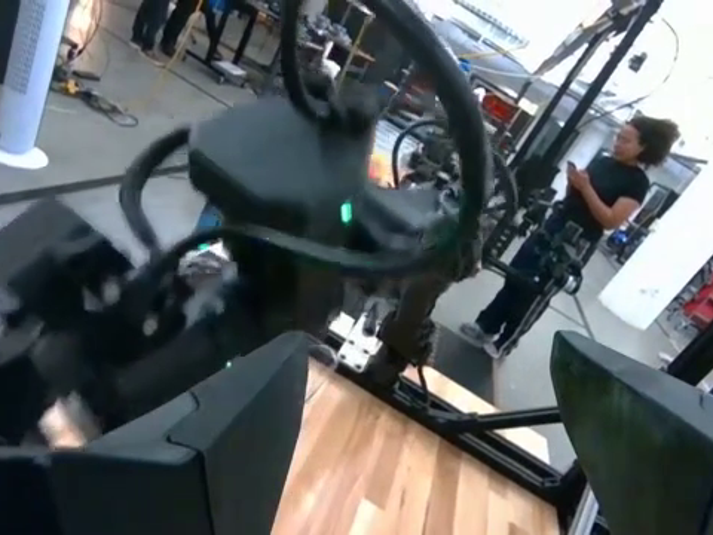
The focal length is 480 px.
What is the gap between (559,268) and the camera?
1730mm

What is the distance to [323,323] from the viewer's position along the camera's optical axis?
252mm

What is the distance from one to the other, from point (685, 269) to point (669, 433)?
17.076ft

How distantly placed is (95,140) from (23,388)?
10.809 ft

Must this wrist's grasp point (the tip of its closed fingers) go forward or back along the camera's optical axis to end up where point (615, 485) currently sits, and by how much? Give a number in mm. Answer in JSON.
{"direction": "back", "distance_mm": 29}

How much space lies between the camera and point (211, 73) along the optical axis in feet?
18.242

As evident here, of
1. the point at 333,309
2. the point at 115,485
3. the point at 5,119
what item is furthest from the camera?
the point at 5,119

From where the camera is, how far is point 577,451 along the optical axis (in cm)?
9.2

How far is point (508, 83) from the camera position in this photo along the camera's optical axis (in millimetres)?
4549

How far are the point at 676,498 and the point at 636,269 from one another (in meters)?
5.141

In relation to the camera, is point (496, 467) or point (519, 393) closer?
point (496, 467)

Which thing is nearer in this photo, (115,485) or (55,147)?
(115,485)

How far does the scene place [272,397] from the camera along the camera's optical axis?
0.269 feet

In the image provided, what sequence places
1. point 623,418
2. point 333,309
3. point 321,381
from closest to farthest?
point 623,418 < point 333,309 < point 321,381

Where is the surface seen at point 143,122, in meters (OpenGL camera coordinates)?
(-1.555, 1.063, -3.642)

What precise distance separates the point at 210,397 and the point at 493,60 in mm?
5064

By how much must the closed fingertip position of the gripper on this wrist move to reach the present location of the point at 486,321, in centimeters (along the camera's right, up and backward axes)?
(84.5, -33.8, -301.9)

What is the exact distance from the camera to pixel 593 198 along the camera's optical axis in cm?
275.0

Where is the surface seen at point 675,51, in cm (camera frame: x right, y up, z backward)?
(283.5, 192.5, -406.0)

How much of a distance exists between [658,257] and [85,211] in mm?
4603

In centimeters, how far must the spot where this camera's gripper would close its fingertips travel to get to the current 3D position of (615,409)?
4.0

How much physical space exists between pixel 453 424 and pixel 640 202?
101.30 inches

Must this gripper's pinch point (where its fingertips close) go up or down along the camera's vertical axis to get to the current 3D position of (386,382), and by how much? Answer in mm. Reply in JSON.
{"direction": "down", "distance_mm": 170}

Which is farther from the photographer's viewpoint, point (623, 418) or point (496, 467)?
point (496, 467)

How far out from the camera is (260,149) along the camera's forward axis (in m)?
0.188

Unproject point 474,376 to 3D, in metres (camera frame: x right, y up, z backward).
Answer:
(0.684, -0.629, -2.724)

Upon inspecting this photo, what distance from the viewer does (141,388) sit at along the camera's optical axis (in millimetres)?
201
